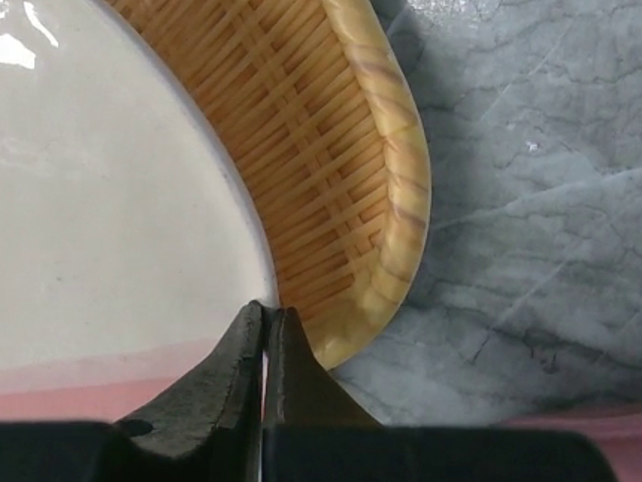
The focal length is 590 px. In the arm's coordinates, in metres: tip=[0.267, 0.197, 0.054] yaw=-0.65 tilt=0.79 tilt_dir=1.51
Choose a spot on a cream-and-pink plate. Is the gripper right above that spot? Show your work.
Cream-and-pink plate: at (33, 239)
Spot straight below the gripper: (306, 298)
Gap right in the picture ≈ -0.071 m
Gap up in the picture ≈ 0.015 m
Picture right, in the arm's axes = (cos(yaw), sin(yaw)) = (cos(-0.65), sin(-0.65)) = (0.796, -0.605)
Picture up, in the arm's axes = (-sin(yaw), cos(yaw)) = (0.605, 0.796)
Move = gap right · picture right + gap up · picture up = -0.071 · (0.796, -0.605) + 0.015 · (0.605, 0.796) = (-0.047, 0.055) m
Target = tip + move = (0.267, 0.197) + (-0.047, 0.055) = (0.220, 0.252) m
Distance to move = √((-0.047)² + 0.055²) = 0.072 m
Lined up (within 0.02 m)? 0.072 ≥ 0.02, so no
